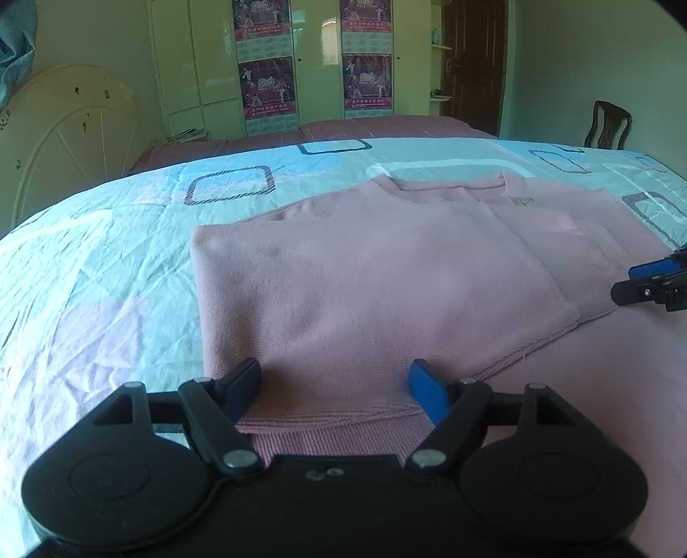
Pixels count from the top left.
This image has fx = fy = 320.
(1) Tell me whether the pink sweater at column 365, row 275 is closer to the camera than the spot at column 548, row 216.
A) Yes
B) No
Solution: A
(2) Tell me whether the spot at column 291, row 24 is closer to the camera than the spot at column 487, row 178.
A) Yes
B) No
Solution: B
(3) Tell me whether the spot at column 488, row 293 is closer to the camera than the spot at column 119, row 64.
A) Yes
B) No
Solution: A
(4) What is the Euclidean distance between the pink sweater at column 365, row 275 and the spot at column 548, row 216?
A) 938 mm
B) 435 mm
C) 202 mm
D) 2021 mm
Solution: C
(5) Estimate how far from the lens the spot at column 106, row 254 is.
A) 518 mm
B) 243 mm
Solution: B
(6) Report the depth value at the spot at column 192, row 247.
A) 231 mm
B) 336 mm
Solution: A
